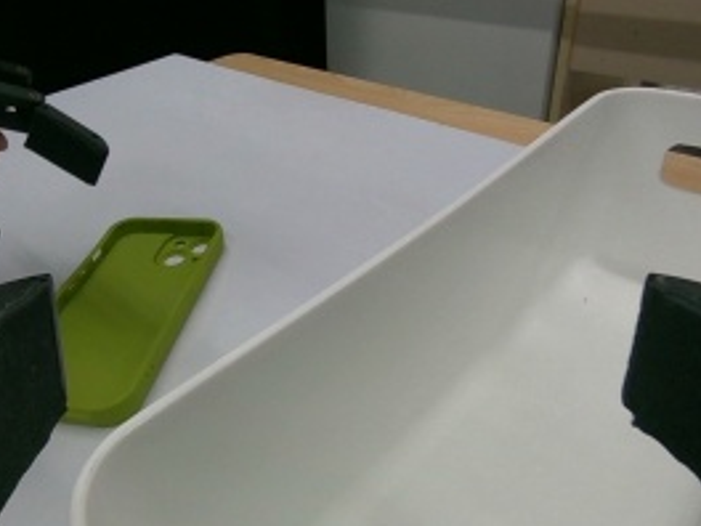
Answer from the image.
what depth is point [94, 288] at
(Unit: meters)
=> Depth: 0.315 meters.
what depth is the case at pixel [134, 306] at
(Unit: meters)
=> Depth: 0.299 meters.
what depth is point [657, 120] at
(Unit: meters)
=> Depth: 0.266 meters.
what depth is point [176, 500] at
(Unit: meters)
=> Depth: 0.140 meters.
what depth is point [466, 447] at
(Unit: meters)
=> Depth: 0.225 meters.
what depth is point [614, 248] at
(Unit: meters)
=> Depth: 0.303 meters.
